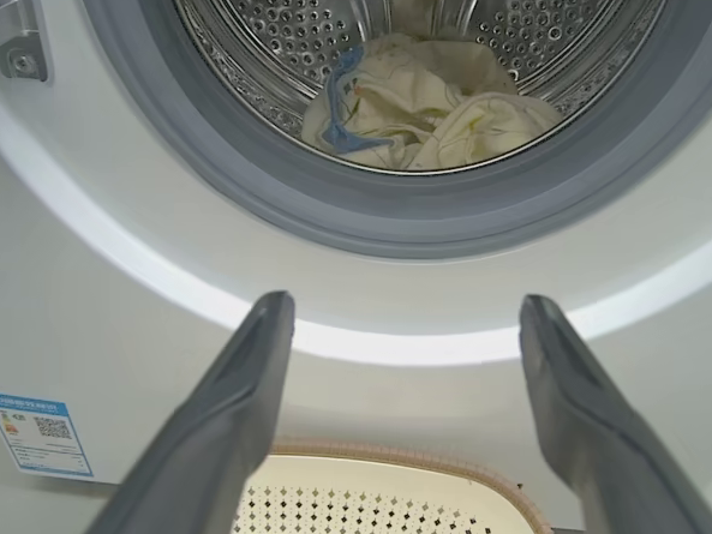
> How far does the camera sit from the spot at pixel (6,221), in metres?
~0.355 metres.
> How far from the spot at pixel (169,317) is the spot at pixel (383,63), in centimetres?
~35.0 centimetres.
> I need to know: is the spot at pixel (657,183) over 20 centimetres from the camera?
Yes.
